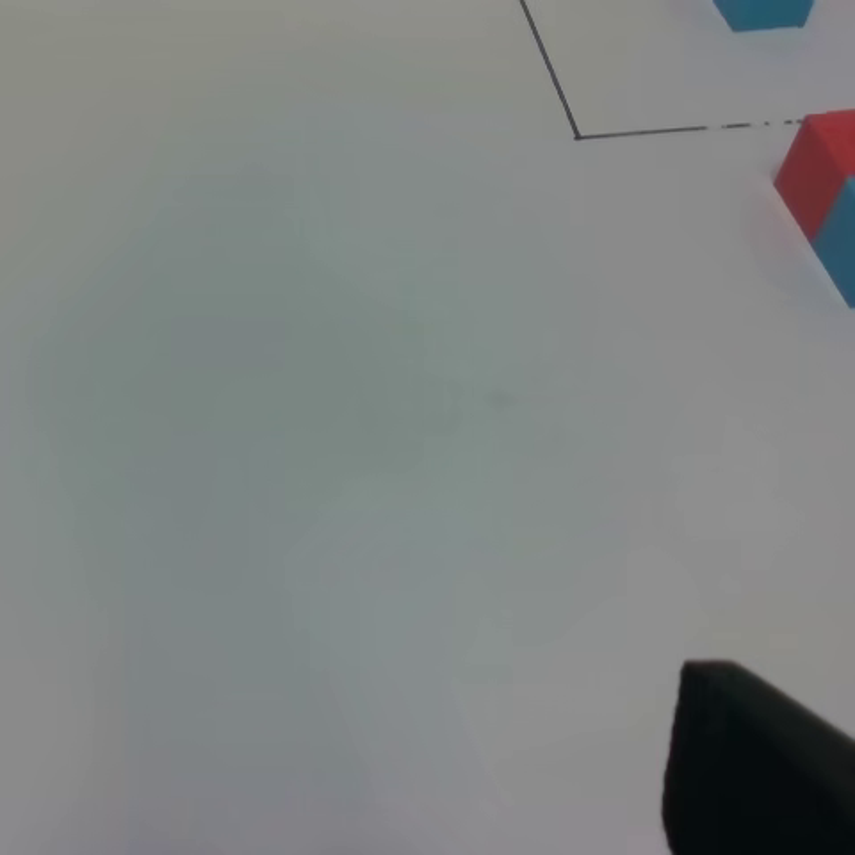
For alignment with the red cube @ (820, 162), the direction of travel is right.
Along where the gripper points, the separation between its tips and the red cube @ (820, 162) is 0.368 metres.
